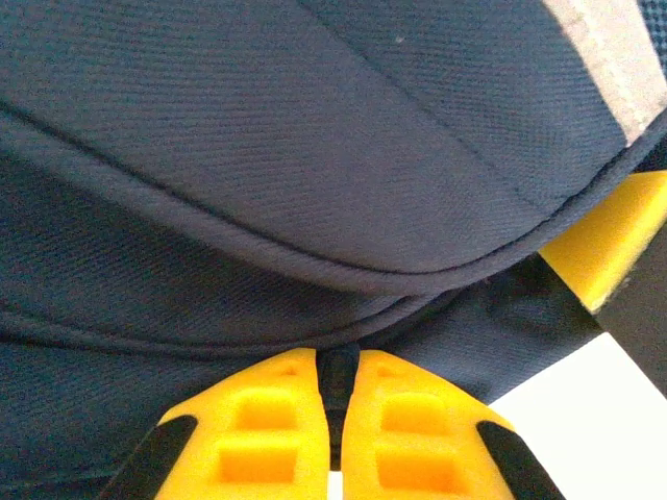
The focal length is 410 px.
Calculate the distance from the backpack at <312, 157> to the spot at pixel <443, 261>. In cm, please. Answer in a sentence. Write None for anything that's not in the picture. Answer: From the backpack at <312, 157> to the spot at pixel <443, 261> it is 2.9 cm.
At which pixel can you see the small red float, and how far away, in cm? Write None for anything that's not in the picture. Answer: None
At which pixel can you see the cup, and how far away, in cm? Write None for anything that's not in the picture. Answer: None
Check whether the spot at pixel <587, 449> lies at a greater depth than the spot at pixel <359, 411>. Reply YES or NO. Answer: YES.
